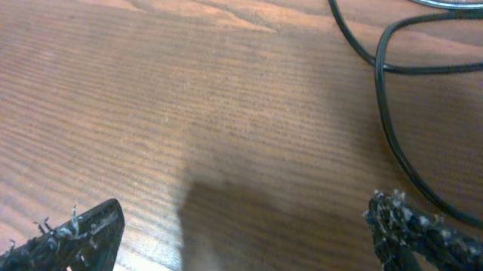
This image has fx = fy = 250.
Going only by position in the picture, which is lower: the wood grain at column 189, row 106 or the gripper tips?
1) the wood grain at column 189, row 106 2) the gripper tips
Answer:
2)
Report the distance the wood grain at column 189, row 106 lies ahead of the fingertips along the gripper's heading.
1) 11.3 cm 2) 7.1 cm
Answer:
2)
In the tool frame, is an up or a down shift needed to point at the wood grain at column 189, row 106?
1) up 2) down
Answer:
1)
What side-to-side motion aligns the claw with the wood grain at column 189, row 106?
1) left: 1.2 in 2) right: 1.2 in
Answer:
1)
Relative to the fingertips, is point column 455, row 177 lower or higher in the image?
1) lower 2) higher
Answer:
2)
